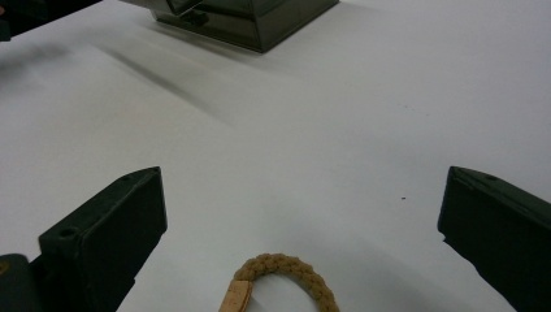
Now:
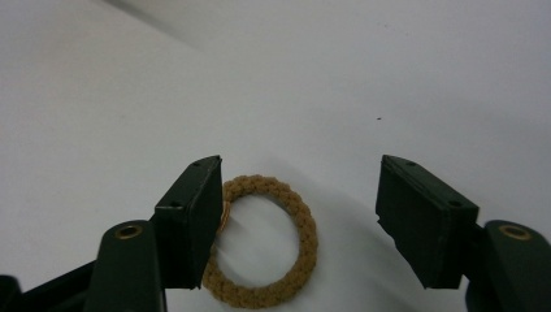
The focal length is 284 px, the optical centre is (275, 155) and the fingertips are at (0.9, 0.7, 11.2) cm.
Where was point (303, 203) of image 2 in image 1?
[326, 288]
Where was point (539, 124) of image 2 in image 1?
out of view
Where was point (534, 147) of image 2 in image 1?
out of view
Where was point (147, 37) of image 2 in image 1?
[185, 112]
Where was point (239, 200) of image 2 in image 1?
[262, 280]
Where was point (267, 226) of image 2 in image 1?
[289, 311]
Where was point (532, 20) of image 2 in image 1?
out of view
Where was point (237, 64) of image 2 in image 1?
[264, 140]
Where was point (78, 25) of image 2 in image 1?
[127, 100]
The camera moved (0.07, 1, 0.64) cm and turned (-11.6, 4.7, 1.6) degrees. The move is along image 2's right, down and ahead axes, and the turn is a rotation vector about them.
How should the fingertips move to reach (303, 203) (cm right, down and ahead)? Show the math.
In image 1: (326, 288)
Lens distortion: small
Without the rotation = (326, 288) rotated by (11.6, -4.7, -1.6) degrees = (302, 221)
Disparity in y = 221 - 203 = 18 px
Pixels from centre = 221 - 155 = 66 px
Depth = (focal length * move down - pixels from centre * move ahead) / disparity = (284 * 1 - 66 * 0.64) / 18 = (284 - 42.24) / 18 = 241.76 / 18 = 13.4 cm
Right of the camera = (x - centre x) * depth / focal length = (303 - 275) * 13.4 / 284 = 1.3 cm
Down from the camera = (y - centre y) * depth / focal length = (203 - 155) * 13.4 / 284 = 2.3 cm
From the fingertips = (right, down, depth) - fingertips = (1.3, 2.3, 13.4) - (0.9, 0.7, 11.2) = (0.4, 1.6, 2.2) cm
Is that point where the fingertips would close? no
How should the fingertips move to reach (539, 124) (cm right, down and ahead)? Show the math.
In image 1: out of view, so can't triangulate
Estimated depth: about 13.8 cm
Right of the camera: about 13.0 cm
Down from the camera: about -1.6 cm
From the fingertips = (right, down, depth) - fingertips = (13.0, -1.6, 13.8) - (0.9, 0.7, 11.2) = (12.1, -2.3, 2.6) cm
Is that point where the fingertips would close? no
